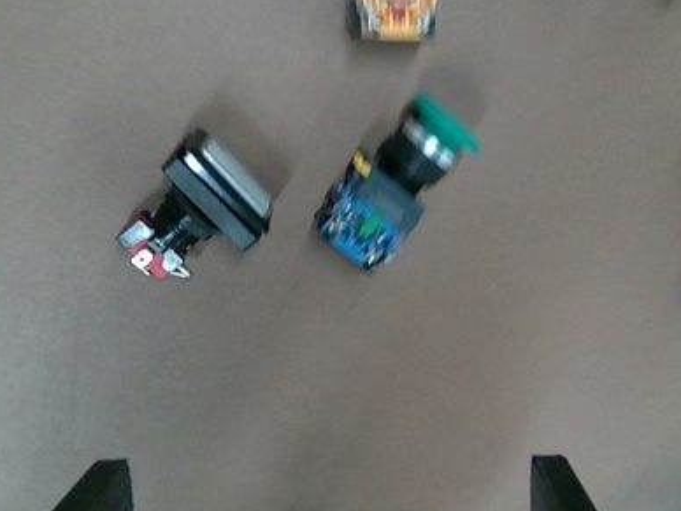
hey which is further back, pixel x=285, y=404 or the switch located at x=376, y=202 Pixel x=285, y=404
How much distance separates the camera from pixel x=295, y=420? Approximately 36.4 cm
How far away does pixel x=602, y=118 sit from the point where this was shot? Approximately 33.2 cm
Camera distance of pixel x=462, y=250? Approximately 34.5 cm
